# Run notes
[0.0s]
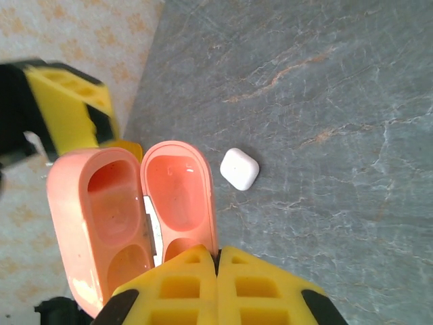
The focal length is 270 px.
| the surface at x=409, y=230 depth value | 21.9 cm |
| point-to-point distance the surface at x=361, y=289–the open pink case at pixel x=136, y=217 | 23.5 cm |
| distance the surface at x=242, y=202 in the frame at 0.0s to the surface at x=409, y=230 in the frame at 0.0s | 18.7 cm |
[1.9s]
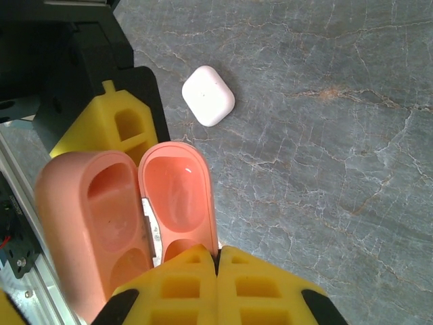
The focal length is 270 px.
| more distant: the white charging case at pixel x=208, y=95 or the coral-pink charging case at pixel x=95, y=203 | the white charging case |
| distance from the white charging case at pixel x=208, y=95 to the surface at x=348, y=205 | 16.1 cm |
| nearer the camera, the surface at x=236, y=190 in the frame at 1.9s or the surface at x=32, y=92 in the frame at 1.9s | the surface at x=32, y=92 in the frame at 1.9s |
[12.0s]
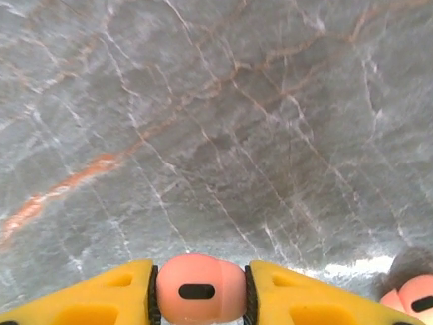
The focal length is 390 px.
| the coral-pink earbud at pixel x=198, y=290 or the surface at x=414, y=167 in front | the coral-pink earbud at pixel x=198, y=290 |
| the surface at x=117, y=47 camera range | 12.0 cm |
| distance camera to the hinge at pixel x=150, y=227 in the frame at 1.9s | 8.5 cm |
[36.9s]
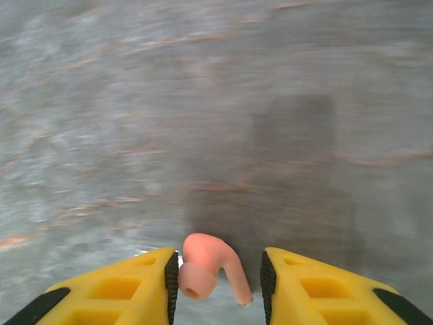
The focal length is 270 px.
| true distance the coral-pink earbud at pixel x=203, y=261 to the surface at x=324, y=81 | 7.3 cm |
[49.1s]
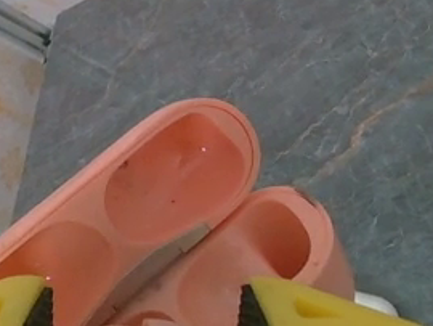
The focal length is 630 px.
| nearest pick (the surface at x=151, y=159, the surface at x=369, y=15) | the surface at x=151, y=159 |
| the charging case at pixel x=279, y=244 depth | 11.1 cm |
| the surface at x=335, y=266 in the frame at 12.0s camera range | 12.4 cm |
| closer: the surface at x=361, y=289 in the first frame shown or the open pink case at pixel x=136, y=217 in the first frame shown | the open pink case at pixel x=136, y=217 in the first frame shown |
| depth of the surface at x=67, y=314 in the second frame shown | 35.7 cm |
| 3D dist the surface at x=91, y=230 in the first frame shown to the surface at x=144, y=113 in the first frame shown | 59.0 cm |
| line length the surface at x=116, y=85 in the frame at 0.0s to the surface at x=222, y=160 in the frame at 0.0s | 48.5 cm |
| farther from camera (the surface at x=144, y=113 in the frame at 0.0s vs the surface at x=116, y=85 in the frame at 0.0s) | the surface at x=116, y=85 in the frame at 0.0s |
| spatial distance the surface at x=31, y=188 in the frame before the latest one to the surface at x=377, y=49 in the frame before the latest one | 14.9 cm |
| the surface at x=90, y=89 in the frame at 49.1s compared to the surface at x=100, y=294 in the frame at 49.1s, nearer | the surface at x=100, y=294 in the frame at 49.1s |
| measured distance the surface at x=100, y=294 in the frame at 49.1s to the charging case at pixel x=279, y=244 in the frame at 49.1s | 3.2 cm |
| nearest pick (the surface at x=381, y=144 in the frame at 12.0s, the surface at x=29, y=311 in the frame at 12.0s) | the surface at x=29, y=311 in the frame at 12.0s |
